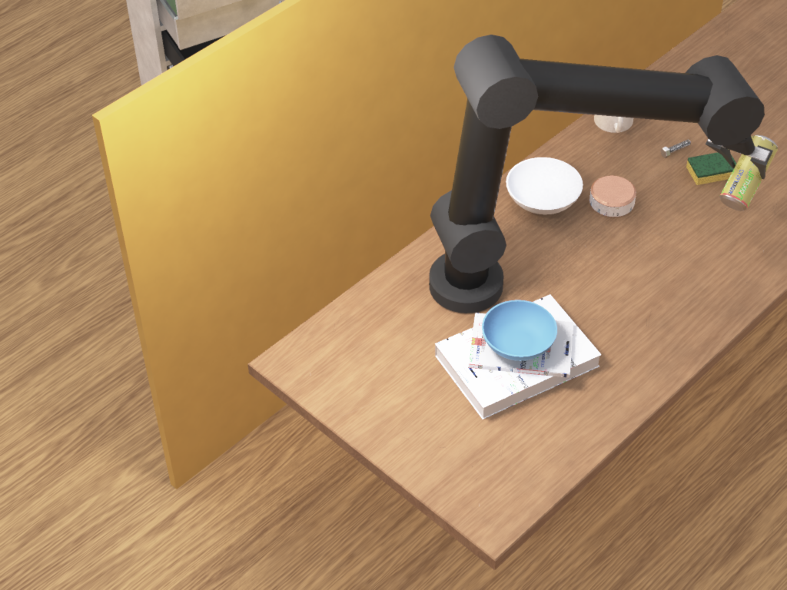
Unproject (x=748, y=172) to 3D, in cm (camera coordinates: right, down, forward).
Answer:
(63.4, -21.9, 262.2)

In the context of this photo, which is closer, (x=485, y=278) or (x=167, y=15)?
(x=485, y=278)

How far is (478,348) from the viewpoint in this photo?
2.488 meters

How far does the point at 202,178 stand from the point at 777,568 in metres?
1.414

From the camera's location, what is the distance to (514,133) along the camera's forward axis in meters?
3.429

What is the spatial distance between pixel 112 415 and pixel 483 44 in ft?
4.689

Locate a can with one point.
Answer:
[612, 196]

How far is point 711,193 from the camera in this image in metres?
2.799

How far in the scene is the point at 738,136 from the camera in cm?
238.7

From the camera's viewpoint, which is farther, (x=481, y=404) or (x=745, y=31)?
(x=745, y=31)

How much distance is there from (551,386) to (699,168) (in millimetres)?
606

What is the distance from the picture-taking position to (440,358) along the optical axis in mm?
2518

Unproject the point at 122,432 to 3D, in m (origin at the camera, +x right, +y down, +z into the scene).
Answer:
(-0.603, 0.305, 3.264)

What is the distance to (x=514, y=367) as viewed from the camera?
2459 mm

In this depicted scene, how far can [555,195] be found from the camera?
9.168 ft

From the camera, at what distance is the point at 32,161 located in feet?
12.708

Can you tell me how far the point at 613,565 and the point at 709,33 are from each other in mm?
1144

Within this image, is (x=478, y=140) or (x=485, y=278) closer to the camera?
(x=478, y=140)
